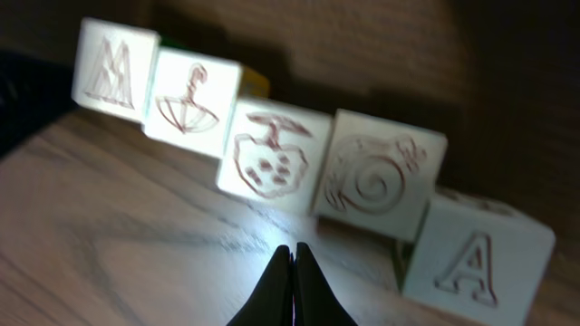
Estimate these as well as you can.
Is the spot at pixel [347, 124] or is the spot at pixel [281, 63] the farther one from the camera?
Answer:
spot at pixel [281, 63]
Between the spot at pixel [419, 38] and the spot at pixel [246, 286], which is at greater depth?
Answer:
spot at pixel [246, 286]
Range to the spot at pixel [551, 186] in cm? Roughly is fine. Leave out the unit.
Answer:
10
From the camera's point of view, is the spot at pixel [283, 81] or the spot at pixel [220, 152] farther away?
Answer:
spot at pixel [283, 81]
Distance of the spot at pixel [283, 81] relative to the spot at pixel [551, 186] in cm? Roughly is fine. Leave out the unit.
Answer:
10
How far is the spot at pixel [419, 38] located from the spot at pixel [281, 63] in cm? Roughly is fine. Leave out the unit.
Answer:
5
